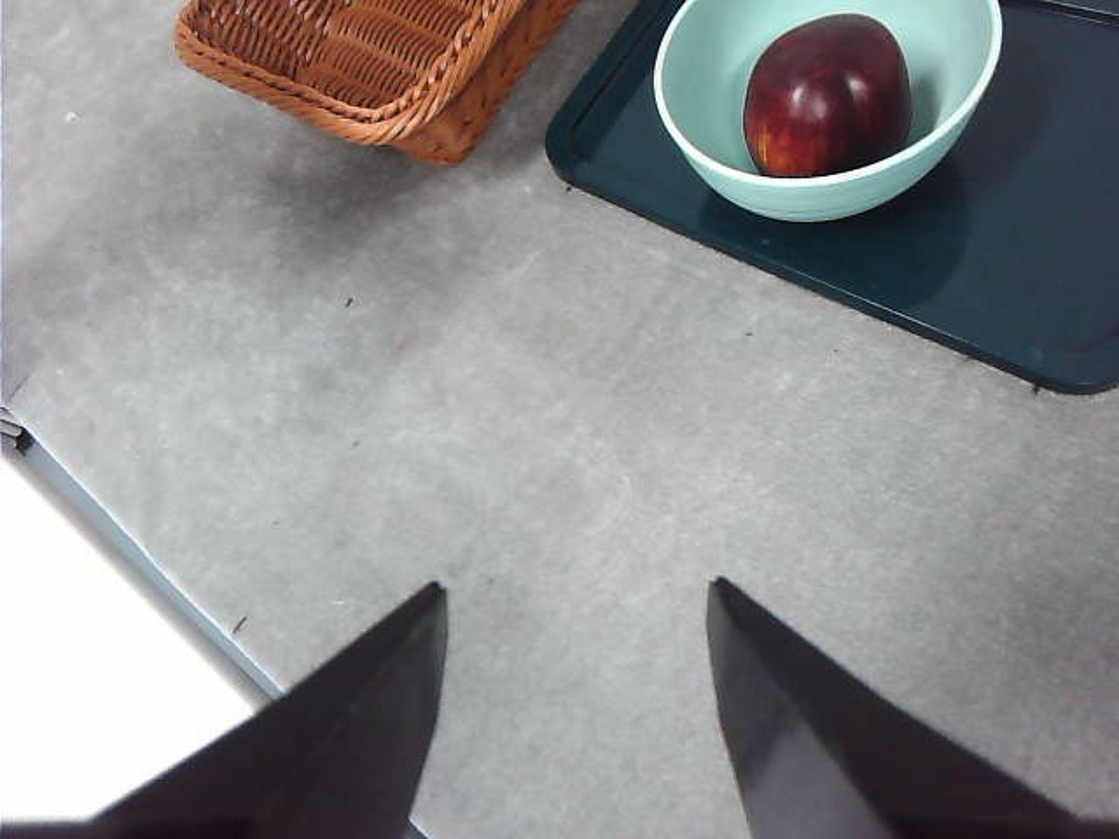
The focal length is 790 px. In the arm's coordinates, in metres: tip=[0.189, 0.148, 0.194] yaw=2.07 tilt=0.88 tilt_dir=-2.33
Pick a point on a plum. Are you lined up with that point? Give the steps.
Plum: at (826, 97)
Going straight down, the gripper lands at: (748, 714)
Offset right in the image ~ 0.055 m
Offset up in the image ~ 0.197 m
Image right, in the arm's axes = (cos(yaw), sin(yaw)) = (cos(2.07), sin(2.07)) = (-0.479, 0.878)
Image up, in the arm's axes = (-sin(yaw), cos(yaw)) = (-0.878, -0.479)
Move = offset right * image right + offset up * image up = 0.055 * (-0.479, 0.878) + 0.197 * (-0.878, -0.479) = (-0.199, -0.046) m
New position = tip + move = (0.189, 0.148) + (-0.199, -0.046) = (-0.010, 0.102) m
Length of the move = sqrt((-0.199)**2 + (-0.046)**2) = 0.204 m
Lined up (within 0.02 m)? 0.204 >= 0.02, so no
